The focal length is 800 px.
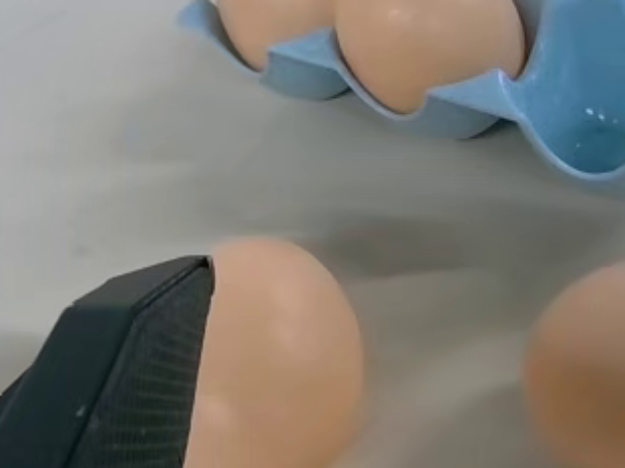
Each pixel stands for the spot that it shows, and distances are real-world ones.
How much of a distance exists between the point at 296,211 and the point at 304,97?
0.150ft

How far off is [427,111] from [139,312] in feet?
0.391

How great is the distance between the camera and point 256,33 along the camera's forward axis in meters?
0.210

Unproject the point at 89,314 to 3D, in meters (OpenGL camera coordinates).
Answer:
(-0.021, -0.008, -0.078)

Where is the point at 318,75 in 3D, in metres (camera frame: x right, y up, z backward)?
(0.002, 0.043, -0.213)

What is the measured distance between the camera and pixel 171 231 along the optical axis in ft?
0.663

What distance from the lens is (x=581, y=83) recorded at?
0.178 metres

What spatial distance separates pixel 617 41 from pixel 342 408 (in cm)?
10.6

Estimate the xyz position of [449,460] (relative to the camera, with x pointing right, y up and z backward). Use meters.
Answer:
(0.023, -0.039, -0.134)

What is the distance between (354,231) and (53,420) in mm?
125

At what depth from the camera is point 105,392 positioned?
0.068 metres

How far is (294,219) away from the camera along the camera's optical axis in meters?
0.194

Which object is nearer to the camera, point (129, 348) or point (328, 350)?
point (129, 348)

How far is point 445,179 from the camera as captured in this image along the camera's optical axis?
19.2 centimetres

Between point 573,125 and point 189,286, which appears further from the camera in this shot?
point 573,125

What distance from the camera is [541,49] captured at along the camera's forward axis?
6.82 inches

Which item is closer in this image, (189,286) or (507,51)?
(189,286)

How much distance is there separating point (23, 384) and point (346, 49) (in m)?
0.139

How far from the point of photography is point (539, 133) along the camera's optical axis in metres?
0.170

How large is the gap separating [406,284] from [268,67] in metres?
0.078

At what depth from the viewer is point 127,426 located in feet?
0.237
